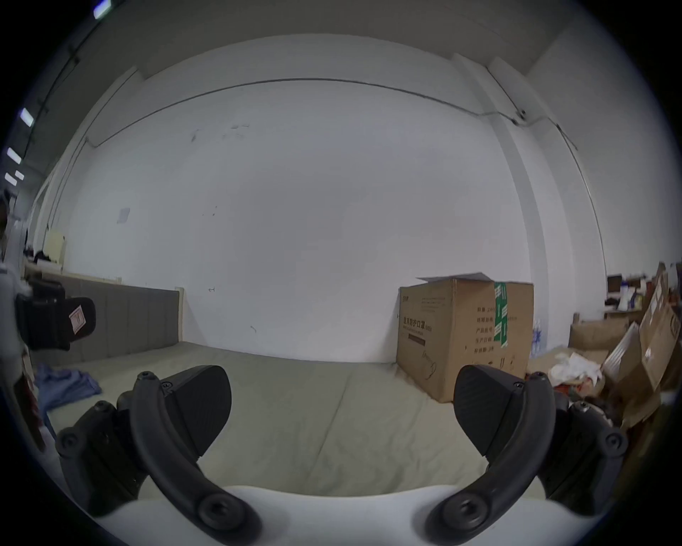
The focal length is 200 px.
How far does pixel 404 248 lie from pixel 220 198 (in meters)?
1.40

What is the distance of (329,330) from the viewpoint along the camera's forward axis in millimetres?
1212

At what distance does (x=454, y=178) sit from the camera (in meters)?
1.43

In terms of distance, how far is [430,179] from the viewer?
141.1cm

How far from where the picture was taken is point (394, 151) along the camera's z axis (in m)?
1.43

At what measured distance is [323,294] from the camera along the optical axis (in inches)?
48.88

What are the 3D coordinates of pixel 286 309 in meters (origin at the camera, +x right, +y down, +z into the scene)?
(-0.336, 0.224, 1.211)

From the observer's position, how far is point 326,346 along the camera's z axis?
1194mm

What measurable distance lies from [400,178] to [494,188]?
102.2 centimetres

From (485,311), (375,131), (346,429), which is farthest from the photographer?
(375,131)

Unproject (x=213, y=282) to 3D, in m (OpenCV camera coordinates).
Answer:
(-0.869, 0.062, 1.197)

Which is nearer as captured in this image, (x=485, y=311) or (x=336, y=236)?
(x=485, y=311)

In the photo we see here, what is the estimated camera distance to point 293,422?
19.02 inches

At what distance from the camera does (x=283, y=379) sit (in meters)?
0.82

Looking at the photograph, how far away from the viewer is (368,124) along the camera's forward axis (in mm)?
1457

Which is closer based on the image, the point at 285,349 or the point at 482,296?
the point at 482,296

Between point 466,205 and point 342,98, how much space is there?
1551 mm

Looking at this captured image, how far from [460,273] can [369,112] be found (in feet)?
5.37

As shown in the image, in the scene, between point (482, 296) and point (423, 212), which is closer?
point (482, 296)

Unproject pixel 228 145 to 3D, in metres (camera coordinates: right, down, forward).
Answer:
(-0.984, -1.119, 1.350)

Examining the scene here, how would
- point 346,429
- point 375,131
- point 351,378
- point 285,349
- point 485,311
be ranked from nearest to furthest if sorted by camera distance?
point 346,429, point 485,311, point 351,378, point 285,349, point 375,131

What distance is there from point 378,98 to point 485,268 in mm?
1907

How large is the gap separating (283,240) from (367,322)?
0.75m
